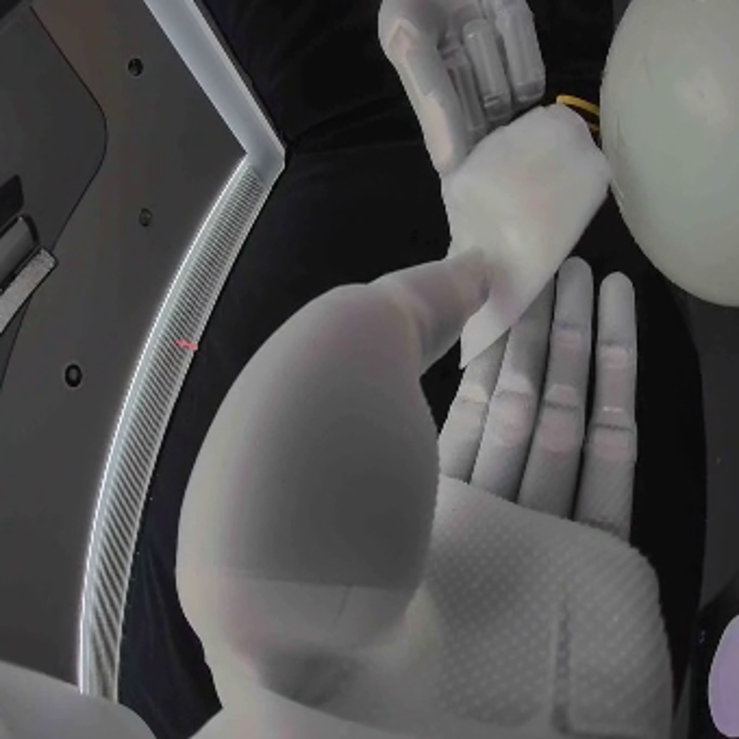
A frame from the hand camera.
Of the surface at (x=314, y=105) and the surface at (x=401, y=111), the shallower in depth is the surface at (x=401, y=111).
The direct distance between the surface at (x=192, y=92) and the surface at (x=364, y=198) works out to 1077 mm.
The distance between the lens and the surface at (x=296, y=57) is 1087 mm.
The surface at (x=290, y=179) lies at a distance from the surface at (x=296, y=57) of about 572 mm.
